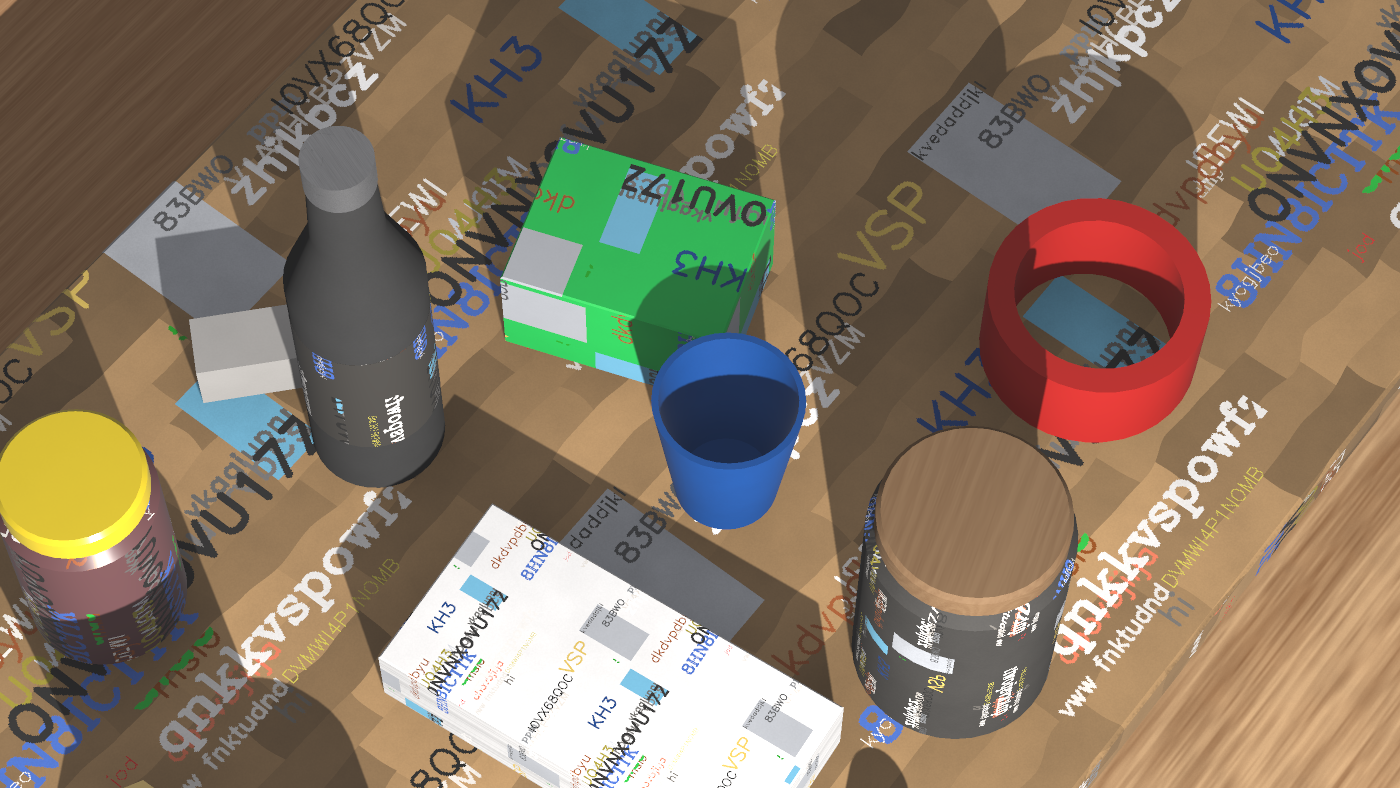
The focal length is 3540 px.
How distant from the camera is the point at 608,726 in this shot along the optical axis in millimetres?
1487

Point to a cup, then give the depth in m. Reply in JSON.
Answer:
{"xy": [727, 422], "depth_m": 1.580}

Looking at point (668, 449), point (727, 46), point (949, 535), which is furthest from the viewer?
point (727, 46)

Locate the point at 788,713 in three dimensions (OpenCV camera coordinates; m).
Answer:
(0.037, 0.135, 1.490)

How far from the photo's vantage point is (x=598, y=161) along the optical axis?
159.4cm

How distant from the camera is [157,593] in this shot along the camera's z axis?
1.504 meters

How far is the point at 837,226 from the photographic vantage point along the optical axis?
5.406 feet

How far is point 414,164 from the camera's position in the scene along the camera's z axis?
166.2cm

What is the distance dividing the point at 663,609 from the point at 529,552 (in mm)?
64

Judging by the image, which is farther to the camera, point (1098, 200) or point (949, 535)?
point (1098, 200)

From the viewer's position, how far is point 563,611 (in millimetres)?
1512

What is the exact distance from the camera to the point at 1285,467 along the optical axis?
62.63 inches

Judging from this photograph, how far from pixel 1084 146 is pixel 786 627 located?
0.942ft

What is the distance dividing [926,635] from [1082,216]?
0.828 feet

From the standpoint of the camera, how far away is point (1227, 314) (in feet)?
5.339

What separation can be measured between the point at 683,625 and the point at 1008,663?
14.4 cm

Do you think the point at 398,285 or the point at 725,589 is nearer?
the point at 398,285

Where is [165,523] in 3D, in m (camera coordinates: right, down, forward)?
(-0.224, 0.054, 1.485)
